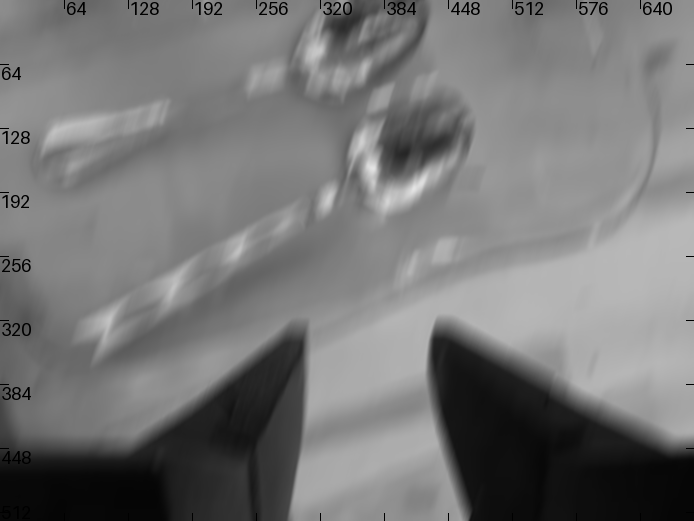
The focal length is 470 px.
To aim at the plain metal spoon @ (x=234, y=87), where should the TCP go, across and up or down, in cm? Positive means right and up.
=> -5.3, 5.9
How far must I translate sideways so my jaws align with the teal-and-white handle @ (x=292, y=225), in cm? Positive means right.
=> -2.6
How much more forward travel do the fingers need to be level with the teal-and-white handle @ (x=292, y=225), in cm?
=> 10.9
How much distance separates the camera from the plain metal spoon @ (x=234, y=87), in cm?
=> 21.4
